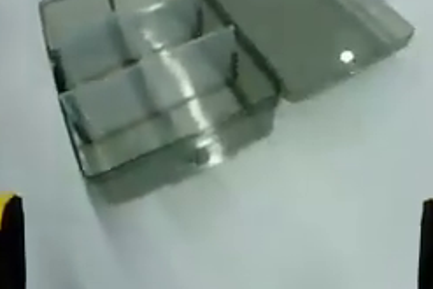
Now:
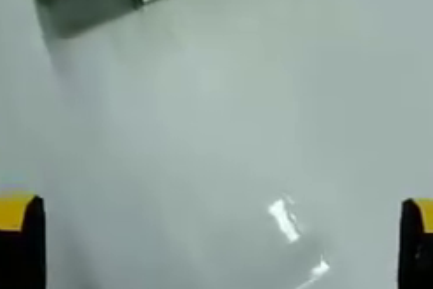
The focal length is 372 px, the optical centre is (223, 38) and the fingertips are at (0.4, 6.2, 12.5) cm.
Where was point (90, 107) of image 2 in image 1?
[151, 284]
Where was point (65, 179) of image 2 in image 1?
out of view
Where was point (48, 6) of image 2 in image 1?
[95, 178]
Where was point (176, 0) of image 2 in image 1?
[236, 161]
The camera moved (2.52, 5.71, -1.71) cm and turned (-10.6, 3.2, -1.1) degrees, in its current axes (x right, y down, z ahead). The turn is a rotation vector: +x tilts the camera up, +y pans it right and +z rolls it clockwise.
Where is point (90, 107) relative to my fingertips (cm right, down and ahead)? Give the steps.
In image 1: (151, 284)
Lens distortion: too large to triangulate
Depth ≈ 20.0 cm
Right of the camera ≈ -7.6 cm
Down from the camera ≈ 3.9 cm
From the fingertips = (right, down, depth) - fingertips = (-7.6, 3.9, 20.0) - (0.4, 6.2, 12.5) = (-8.0, -2.3, 7.5) cm
If I closed now, would that point be between the fingertips? no
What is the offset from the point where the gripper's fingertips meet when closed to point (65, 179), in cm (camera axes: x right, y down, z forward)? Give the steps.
In image 1: out of view, so can't triangulate
Depth ≈ 17.6 cm
Right of the camera ≈ -8.4 cm
Down from the camera ≈ 7.5 cm
From the fingertips = (right, down, depth) - fingertips = (-8.4, 7.5, 17.6) - (0.4, 6.2, 12.5) = (-8.8, 1.3, 5.1) cm
If I closed now, would that point be between the fingertips? no
